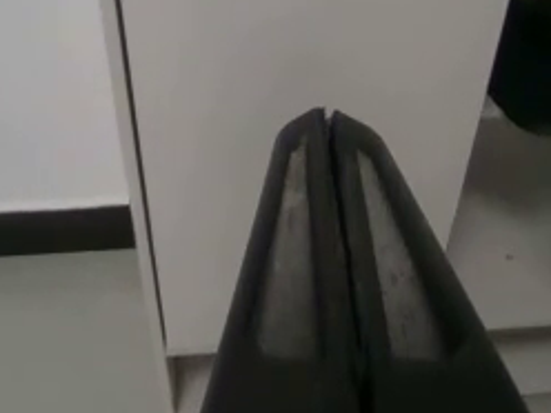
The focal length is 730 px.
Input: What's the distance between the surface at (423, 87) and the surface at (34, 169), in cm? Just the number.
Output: 47.5
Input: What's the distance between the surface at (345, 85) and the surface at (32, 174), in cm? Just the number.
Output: 45.6
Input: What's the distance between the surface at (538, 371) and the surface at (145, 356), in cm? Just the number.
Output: 40.0
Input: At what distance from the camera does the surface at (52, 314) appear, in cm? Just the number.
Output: 79.1
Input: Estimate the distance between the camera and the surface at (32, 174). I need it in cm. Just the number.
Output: 77.3
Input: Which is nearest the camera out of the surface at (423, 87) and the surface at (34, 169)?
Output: surface at (423, 87)
